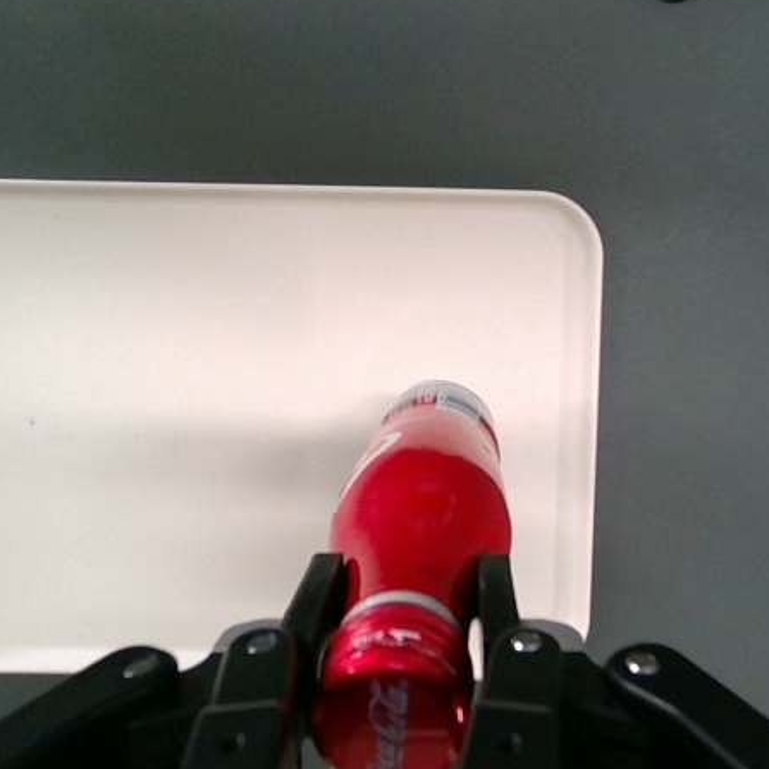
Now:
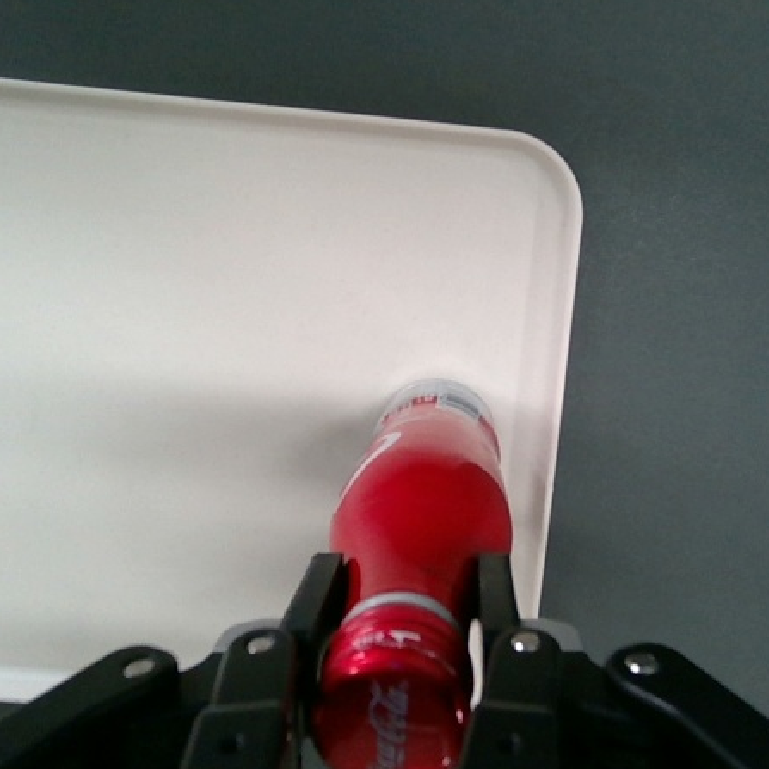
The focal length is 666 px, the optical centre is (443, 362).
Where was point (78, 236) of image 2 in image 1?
[203, 299]
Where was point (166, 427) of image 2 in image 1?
[281, 445]
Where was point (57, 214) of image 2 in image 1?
[186, 283]
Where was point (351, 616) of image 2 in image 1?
moved
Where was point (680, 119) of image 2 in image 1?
[674, 169]
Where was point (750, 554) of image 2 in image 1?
[759, 515]
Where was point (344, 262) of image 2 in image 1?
[414, 303]
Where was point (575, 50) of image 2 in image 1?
[586, 122]
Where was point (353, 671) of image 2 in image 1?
moved
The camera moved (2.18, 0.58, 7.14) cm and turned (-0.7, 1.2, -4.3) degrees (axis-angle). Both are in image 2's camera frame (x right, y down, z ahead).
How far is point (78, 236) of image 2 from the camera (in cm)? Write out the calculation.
In image 1: (203, 299)
Lens distortion: small
Without the rotation = (203, 299) rotated by (0.7, -1.2, 4.3) degrees = (193, 272)
Disparity in x = 193 - 78 = 115 px
Pixels from centre = 193 - 443 = -250 px
Depth = (focal length · move right - pixels from centre · move ahead) / disparity = (666 · 2.18 - (-250) · 7.14) / 115 = (1451.88 - (-1785)) / 115 = 3236.88 / 115 = 28.1 cm
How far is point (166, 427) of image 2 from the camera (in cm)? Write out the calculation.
In image 1: (281, 445)
Lens distortion: small
Without the rotation = (281, 445) rotated by (0.7, -1.2, 4.3) degrees = (261, 424)
Disparity in x = 261 - 166 = 95 px
Pixels from centre = 261 - 443 = -182 px
Depth = (focal length · move right - pixels from centre · move ahead) / disparity = (666 · 2.18 - (-182) · 7.14) / 95 = (1451.88 - (-1299.48)) / 95 = 2751.36 / 95 = 29.0 cm
